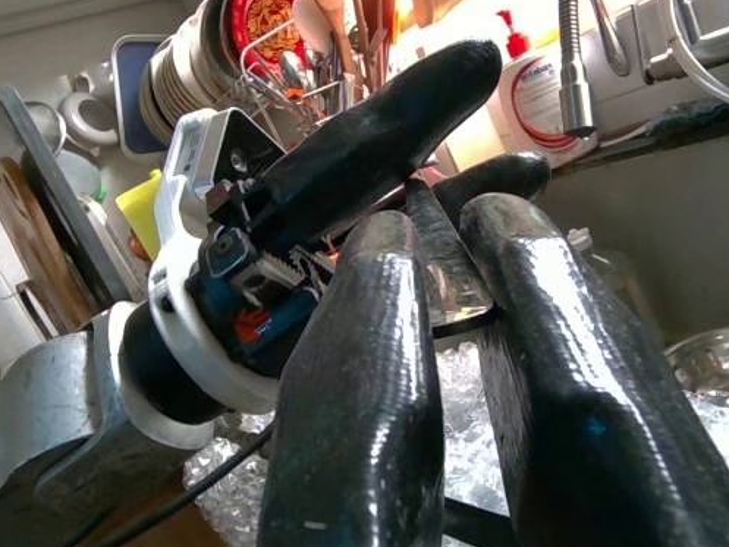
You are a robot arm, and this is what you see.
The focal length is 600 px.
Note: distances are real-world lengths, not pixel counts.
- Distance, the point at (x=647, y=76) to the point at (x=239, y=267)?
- 517 mm
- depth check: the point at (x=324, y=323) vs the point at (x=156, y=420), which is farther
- the point at (x=156, y=420)
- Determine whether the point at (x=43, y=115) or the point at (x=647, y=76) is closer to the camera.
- the point at (x=647, y=76)
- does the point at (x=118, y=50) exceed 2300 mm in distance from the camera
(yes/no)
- no
